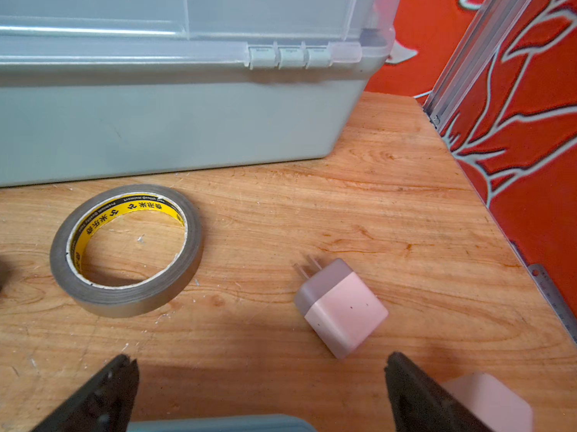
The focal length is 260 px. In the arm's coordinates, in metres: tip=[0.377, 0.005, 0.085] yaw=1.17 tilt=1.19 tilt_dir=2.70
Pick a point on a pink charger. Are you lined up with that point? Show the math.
Pink charger: at (340, 306)
Going straight down, the gripper lands at: (249, 402)
Offset right in the image ≈ 0.053 m
Offset up in the image ≈ 0.045 m
Image right, in the arm's axes = (cos(yaw), sin(yaw)) = (cos(1.17), sin(1.17)) = (0.390, 0.921)
Image up, in the arm's axes = (-sin(yaw), cos(yaw)) = (-0.921, 0.390)
Move = offset right × image right + offset up × image up = 0.053 × (0.390, 0.921) + 0.045 × (-0.921, 0.390) = (-0.021, 0.066) m
New position = tip + move = (0.377, 0.005) + (-0.021, 0.066) = (0.356, 0.071) m
Distance to move = √((-0.021)² + 0.066²) = 0.069 m
Lined up (within 0.02 m)? 0.069 ≥ 0.02, so no
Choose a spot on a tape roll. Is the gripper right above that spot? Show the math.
Tape roll: at (137, 298)
Going straight down, the gripper lands at: (249, 402)
Offset right in the image ≈ -0.071 m
Offset up in the image ≈ 0.046 m
Image right, in the arm's axes = (cos(yaw), sin(yaw)) = (cos(1.17), sin(1.17)) = (0.390, 0.921)
Image up, in the arm's axes = (-sin(yaw), cos(yaw)) = (-0.921, 0.390)
Move = offset right × image right + offset up × image up = -0.071 × (0.390, 0.921) + 0.046 × (-0.921, 0.390) = (-0.070, -0.047) m
New position = tip + move = (0.377, 0.005) + (-0.070, -0.047) = (0.307, -0.042) m
Distance to move = √((-0.070)² + (-0.047)²) = 0.084 m
Lined up (within 0.02 m)? 0.084 ≥ 0.02, so no
